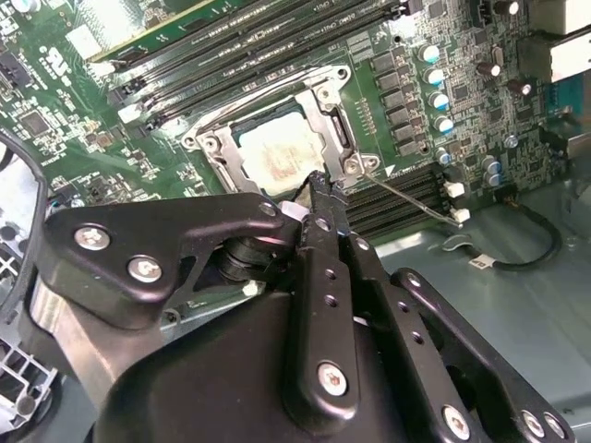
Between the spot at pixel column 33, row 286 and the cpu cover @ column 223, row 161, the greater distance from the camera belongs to the cpu cover @ column 223, row 161.
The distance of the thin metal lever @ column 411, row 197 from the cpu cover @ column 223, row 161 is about one hundred twenty millimetres.
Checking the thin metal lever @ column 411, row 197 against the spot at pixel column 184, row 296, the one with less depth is the spot at pixel column 184, row 296.
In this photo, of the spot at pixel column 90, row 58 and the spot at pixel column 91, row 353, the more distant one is the spot at pixel column 90, row 58.
